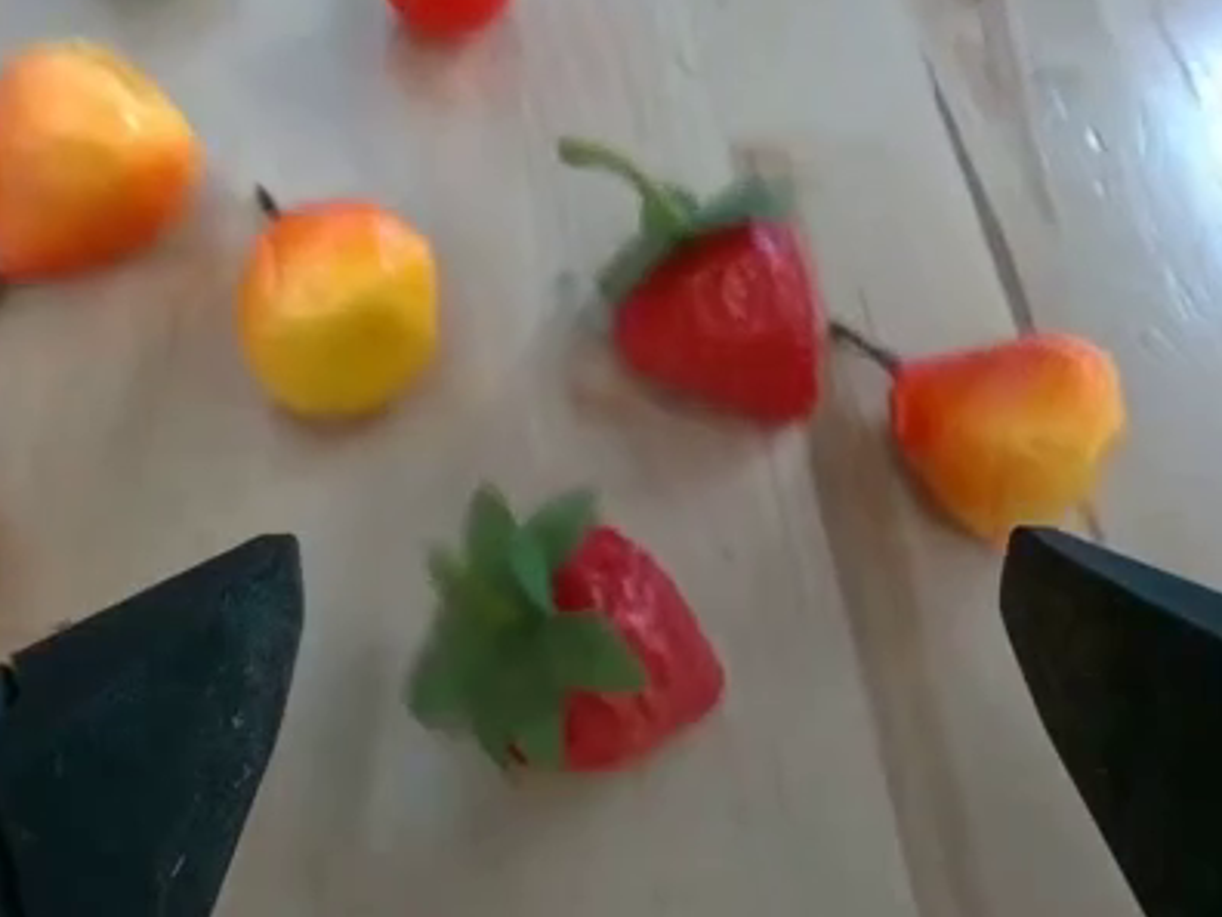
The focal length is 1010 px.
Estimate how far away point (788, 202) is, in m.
0.18
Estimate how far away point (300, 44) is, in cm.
18.4
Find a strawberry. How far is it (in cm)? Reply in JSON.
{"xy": [566, 668], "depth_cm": 11.5}
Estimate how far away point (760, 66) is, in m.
0.19
